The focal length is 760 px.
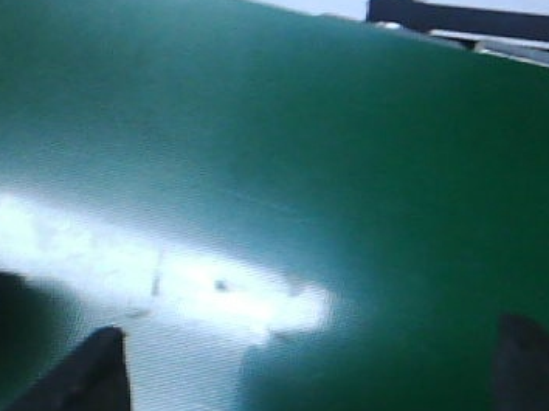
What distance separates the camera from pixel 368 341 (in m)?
0.217

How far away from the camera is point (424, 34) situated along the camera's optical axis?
0.771ft

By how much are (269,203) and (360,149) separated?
1.26 inches

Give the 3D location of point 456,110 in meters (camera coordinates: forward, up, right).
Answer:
(0.228, 0.029, 0.055)

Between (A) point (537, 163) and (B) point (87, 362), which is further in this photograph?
(A) point (537, 163)

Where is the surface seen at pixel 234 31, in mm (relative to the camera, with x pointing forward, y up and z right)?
(238, 54, -12)

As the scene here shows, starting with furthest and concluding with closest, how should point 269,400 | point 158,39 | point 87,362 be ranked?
point 158,39, point 269,400, point 87,362

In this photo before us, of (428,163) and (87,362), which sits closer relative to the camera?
(87,362)

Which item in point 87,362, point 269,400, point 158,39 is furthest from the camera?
point 158,39

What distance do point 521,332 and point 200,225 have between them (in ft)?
0.440

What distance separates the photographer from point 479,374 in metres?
0.213

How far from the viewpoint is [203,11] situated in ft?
0.786

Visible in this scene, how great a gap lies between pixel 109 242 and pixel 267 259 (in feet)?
0.154

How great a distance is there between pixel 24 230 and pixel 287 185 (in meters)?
0.079

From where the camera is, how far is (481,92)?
229 millimetres

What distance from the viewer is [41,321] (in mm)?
224

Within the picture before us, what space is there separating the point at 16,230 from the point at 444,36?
15.2 cm

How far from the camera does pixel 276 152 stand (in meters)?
0.230

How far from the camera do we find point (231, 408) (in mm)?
216

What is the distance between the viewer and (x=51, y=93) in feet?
0.780

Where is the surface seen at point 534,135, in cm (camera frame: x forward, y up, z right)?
(22.5, 2.1, 7.8)

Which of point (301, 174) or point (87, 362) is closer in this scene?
point (87, 362)

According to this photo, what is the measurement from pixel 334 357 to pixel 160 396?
5.0cm
